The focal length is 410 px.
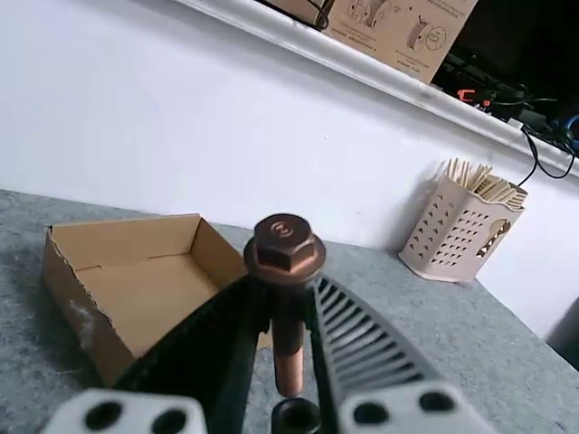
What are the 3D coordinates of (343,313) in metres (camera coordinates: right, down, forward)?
(0.014, 0.025, 0.106)

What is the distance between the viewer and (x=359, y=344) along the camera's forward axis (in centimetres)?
9.7

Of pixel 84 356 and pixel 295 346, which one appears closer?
pixel 295 346

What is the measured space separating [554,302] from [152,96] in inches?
40.96

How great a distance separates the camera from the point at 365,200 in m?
0.65

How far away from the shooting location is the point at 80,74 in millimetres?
402

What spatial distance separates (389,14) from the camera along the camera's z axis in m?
0.54

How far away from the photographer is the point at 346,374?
0.09 meters

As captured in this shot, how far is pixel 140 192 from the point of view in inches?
19.24

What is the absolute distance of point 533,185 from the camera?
0.76 metres

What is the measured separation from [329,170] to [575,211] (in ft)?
1.98

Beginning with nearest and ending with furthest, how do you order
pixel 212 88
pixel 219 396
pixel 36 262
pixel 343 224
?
pixel 219 396 < pixel 36 262 < pixel 212 88 < pixel 343 224

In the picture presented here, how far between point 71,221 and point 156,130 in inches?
5.27

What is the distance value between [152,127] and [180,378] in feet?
1.35

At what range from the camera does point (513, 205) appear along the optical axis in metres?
0.71

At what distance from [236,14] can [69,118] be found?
20.3 centimetres

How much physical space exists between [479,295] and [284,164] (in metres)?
0.47

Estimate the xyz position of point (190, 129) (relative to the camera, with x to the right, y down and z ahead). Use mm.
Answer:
(-113, -102, 475)

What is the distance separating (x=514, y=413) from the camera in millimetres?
460

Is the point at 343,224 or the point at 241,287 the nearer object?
the point at 241,287

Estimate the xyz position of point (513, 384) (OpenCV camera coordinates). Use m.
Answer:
(0.286, 0.213, 0.520)

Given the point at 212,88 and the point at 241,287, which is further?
the point at 212,88

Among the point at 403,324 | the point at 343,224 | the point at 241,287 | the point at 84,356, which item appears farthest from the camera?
the point at 343,224
